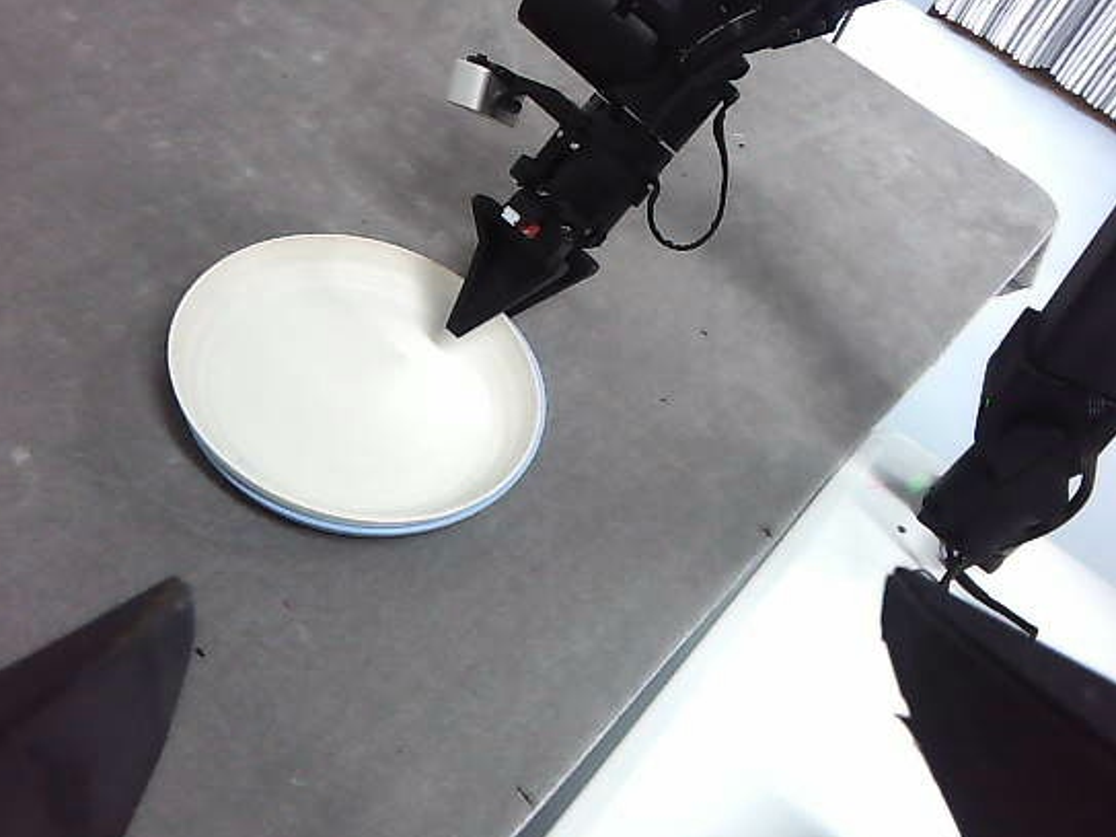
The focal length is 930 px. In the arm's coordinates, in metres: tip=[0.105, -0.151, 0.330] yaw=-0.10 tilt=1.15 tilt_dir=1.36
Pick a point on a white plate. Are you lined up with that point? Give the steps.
White plate: at (327, 393)
Where the gripper would land if lowered straight down: below the picture
Error right in the picture ≈ -0.052 m
Error up in the picture ≈ 0.294 m
Picture right, in the arm's axes = (cos(yaw), sin(yaw)) = (cos(-0.10), sin(-0.10)) = (0.995, -0.100)
Picture up, in the arm's axes = (-sin(yaw), cos(yaw)) = (0.100, 0.995)
Move = error right · picture right + error up · picture up = -0.052 · (0.995, -0.100) + 0.294 · (0.100, 0.995) = (-0.022, 0.298) m
New position = tip + move = (0.105, -0.151) + (-0.022, 0.298) = (0.083, 0.147) m
Distance to move = √((-0.022)² + 0.298²) = 0.299 m
Lined up (within 0.02 m)? 0.299 ≥ 0.02, so no
